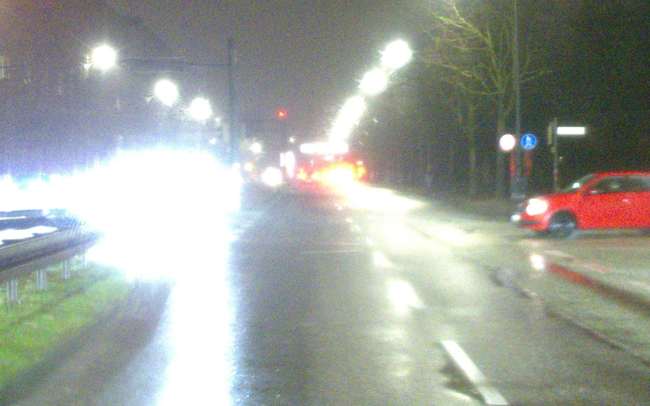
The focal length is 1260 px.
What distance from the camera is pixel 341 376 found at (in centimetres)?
982

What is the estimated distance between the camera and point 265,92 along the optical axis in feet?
138

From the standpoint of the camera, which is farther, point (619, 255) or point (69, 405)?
point (619, 255)

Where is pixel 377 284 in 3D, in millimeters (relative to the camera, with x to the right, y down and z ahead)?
(727, 1119, 17301)

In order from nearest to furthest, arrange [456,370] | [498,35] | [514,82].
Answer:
1. [456,370]
2. [514,82]
3. [498,35]

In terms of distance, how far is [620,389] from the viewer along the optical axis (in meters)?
9.15

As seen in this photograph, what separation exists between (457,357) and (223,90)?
32056 millimetres

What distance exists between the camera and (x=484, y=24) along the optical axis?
5707cm

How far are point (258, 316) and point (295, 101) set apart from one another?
95.0ft

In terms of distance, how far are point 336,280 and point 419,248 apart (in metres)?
6.04

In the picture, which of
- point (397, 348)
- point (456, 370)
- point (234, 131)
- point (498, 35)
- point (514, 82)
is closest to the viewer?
point (456, 370)

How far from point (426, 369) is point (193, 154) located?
107 feet

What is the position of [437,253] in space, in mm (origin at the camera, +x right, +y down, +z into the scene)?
(2050, 925, 22899)

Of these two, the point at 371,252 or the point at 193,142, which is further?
the point at 193,142

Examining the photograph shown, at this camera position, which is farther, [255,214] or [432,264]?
[255,214]

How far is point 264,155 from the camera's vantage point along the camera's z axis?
42.2 meters

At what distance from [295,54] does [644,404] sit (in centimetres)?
3433

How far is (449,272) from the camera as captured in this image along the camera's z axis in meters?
18.9

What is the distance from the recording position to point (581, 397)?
8.82 meters

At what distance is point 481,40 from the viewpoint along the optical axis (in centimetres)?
6797

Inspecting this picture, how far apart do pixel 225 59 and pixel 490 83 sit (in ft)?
61.9

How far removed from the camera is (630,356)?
35.0ft

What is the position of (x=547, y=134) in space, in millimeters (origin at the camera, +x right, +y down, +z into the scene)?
(9316, -2853, 52505)
